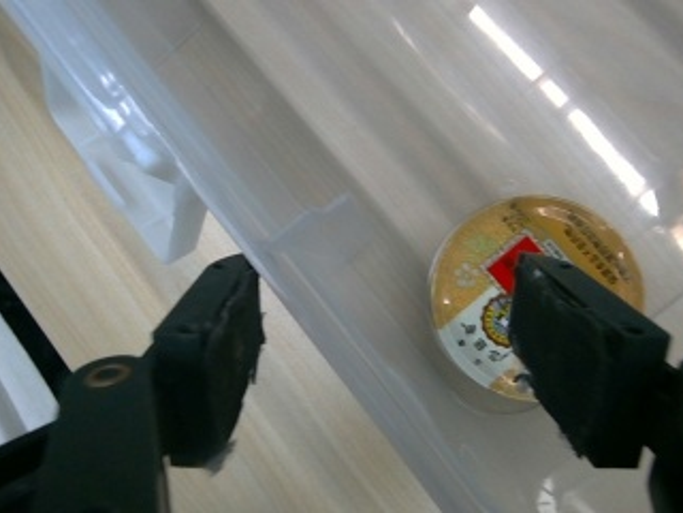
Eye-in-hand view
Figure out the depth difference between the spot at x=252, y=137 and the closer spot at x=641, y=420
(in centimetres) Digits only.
12.6
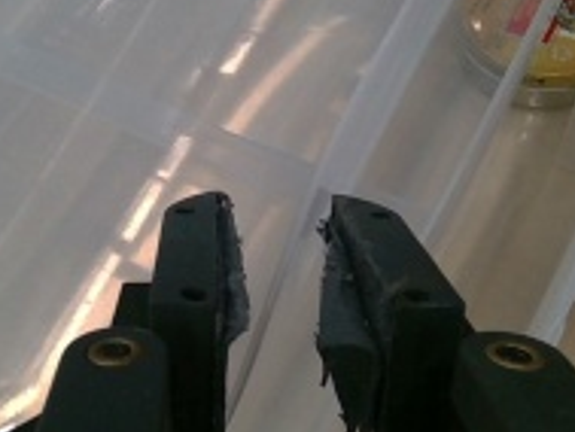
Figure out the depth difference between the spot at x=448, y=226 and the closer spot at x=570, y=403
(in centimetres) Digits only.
20.8
